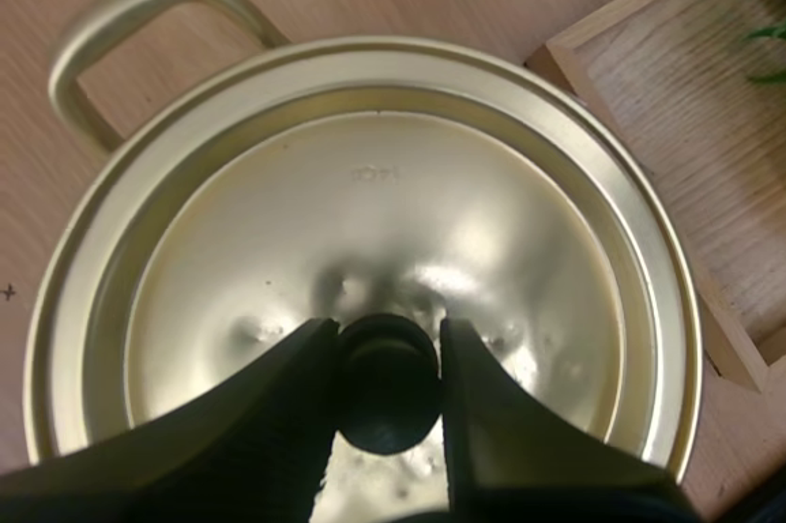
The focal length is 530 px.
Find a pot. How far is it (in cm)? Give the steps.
Pixel: (349, 179)
Opposite edges: (74, 215), (673, 229)
Apparent size = sqrt((673 - 74)^2 + (229 - 215)^2) = 599 px
Actual size ≈ 15.6 cm
Distance = focal length * actual size / apparent size = 530 * 15.6 / 599 = 13.8 cm
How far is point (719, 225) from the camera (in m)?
0.223
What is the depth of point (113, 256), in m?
0.131
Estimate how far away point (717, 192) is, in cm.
22.4
